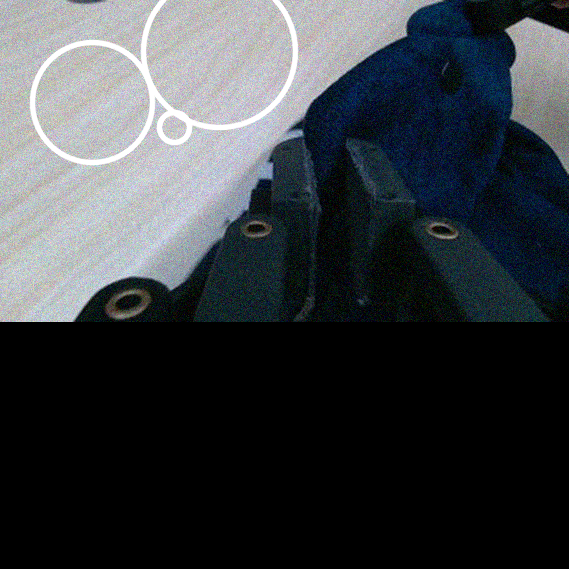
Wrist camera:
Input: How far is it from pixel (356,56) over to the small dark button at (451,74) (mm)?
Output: 191 millimetres
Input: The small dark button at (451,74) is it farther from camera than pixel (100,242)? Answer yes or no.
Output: No
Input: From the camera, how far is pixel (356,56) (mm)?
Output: 310 millimetres
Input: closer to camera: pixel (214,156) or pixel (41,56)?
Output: Pixel (214,156)
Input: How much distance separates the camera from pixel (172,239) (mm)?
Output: 204 millimetres
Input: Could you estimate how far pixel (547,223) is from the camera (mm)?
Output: 208 millimetres
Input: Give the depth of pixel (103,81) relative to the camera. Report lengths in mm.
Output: 269 millimetres
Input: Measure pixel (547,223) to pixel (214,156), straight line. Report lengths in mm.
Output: 197 millimetres
